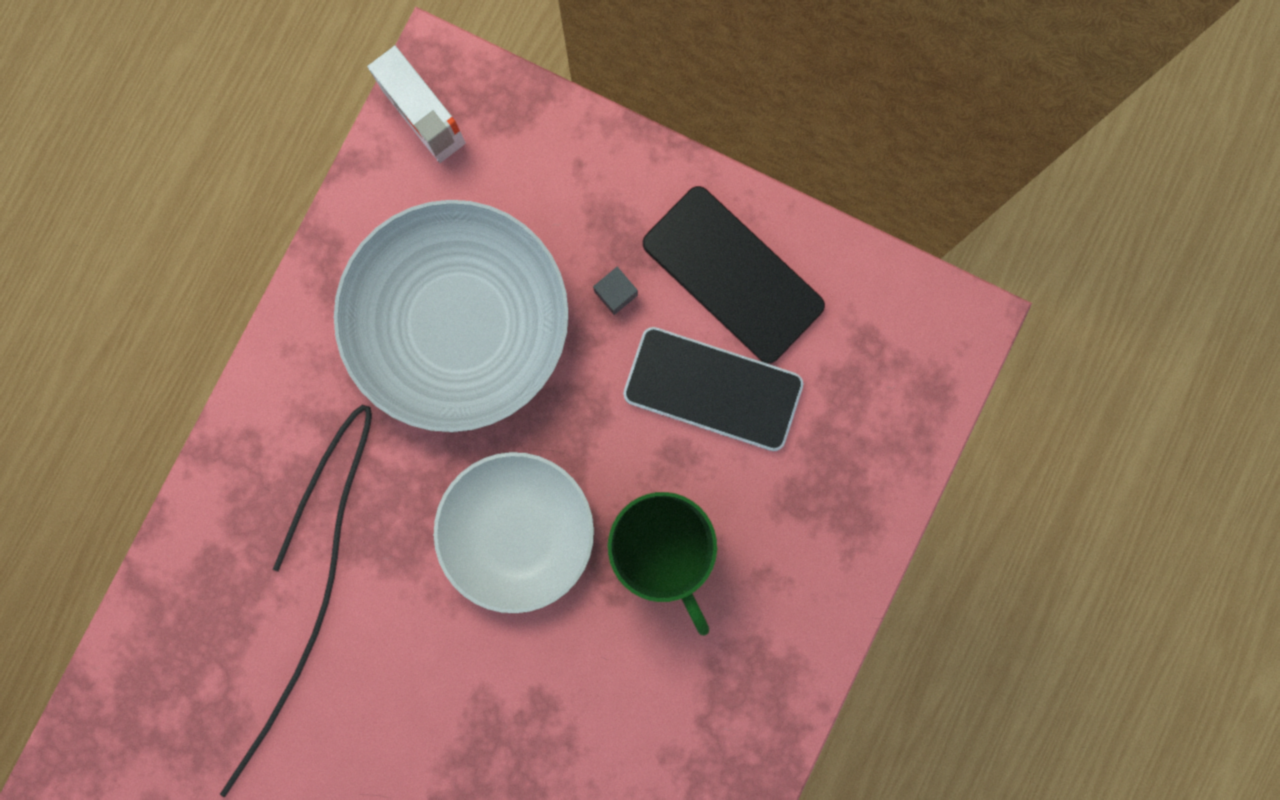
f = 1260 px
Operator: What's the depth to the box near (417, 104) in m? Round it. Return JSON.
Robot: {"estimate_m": 1.03}
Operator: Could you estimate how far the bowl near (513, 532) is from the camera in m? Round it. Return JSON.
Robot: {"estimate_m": 1.06}
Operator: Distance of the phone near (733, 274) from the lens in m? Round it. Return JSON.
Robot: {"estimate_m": 1.07}
